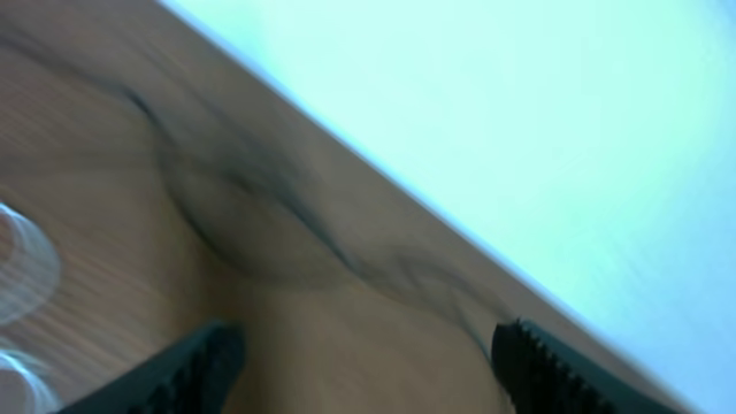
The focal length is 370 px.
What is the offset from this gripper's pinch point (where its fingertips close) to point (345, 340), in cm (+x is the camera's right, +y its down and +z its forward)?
(-2.5, 10.4, 29.0)

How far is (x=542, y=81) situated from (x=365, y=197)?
236 millimetres

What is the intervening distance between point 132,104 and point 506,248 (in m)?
0.504

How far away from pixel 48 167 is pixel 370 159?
1.102ft

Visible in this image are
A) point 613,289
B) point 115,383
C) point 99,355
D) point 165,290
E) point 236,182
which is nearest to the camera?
point 115,383

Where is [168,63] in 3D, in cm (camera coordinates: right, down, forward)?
(-21.7, -15.4, 39.7)

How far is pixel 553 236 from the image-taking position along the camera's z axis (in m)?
0.506

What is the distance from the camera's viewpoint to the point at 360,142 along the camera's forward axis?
1.623 feet

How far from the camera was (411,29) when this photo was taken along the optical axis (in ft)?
1.198

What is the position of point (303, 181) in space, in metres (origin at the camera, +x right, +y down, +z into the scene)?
(-0.079, -0.031, 0.435)

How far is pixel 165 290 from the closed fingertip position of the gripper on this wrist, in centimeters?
28.2

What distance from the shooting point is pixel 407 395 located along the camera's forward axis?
40.1cm

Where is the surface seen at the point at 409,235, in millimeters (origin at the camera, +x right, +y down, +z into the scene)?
(51, 36, 495)

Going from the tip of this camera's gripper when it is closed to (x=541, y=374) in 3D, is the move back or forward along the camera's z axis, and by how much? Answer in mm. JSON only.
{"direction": "back", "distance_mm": 17}

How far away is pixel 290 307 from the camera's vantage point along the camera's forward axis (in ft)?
1.206

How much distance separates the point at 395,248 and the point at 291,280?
0.476 ft

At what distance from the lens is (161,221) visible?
1.093ft

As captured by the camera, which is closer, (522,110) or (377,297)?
(522,110)

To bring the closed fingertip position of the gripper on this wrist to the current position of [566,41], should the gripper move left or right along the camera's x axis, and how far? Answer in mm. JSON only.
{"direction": "right", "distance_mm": 174}

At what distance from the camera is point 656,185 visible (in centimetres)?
40.0

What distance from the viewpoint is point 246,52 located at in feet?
1.470

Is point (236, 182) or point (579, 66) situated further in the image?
point (236, 182)

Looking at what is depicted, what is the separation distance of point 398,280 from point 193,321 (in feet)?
0.756

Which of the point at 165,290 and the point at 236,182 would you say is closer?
the point at 165,290

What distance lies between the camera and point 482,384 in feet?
1.520

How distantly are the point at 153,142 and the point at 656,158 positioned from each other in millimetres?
501

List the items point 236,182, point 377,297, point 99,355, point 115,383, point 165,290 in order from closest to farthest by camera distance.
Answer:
point 115,383 < point 99,355 < point 165,290 < point 236,182 < point 377,297
